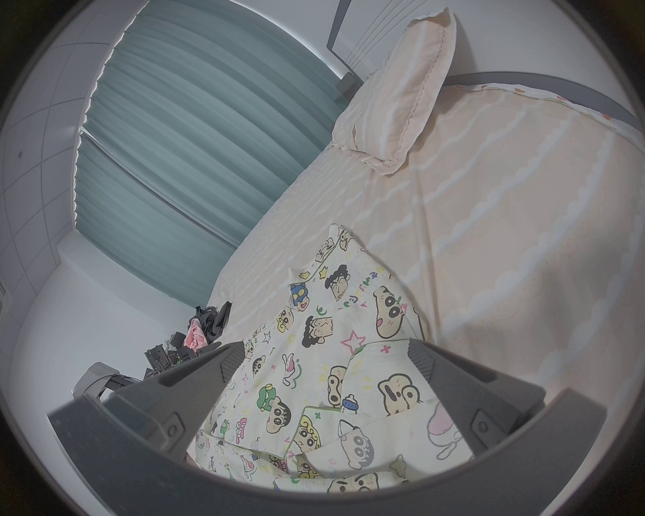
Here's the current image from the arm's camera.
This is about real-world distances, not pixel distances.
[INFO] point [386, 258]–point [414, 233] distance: 48 mm.
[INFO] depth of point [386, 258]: 210 mm.
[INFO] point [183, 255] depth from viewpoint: 1652 mm.
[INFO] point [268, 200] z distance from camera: 1467 mm.
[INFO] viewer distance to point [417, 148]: 274 mm.
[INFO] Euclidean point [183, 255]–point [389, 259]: 2206 mm.
